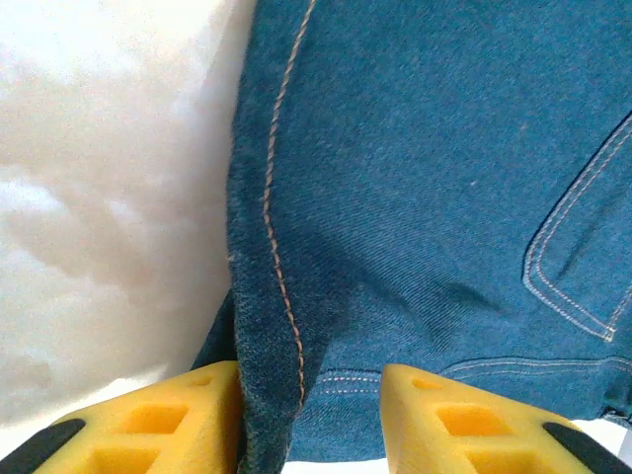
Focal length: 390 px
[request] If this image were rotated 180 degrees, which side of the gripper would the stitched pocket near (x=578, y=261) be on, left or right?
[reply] left
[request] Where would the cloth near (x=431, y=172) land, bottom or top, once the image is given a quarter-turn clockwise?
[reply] bottom
